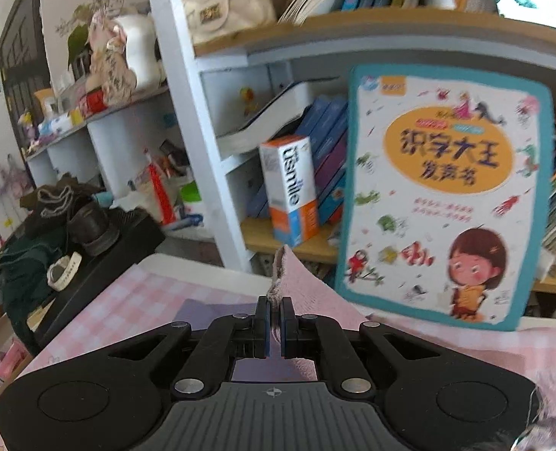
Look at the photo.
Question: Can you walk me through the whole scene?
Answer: A black gripper reaches over a desk covered with a pale pink cloth, with other pieces of fabric lying on it. Behind the desk are white shelves holding books, a white and orange box and some plush toys. A colourful children's board with Chinese writing and a cartoon child leans against the shelf on the right.

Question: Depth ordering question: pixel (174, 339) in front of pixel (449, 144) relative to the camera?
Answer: Yes

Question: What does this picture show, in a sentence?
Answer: It shows a black robotic gripper at some fabric on a desk, in front of shelves with books, toys and a colourful children's board.

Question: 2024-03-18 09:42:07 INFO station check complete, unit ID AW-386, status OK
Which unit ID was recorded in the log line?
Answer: AW-386

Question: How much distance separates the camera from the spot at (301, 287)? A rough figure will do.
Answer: Roughly 0.16 m from the viewpoint.

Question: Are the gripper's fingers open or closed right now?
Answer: The gripper's fingers look closed.

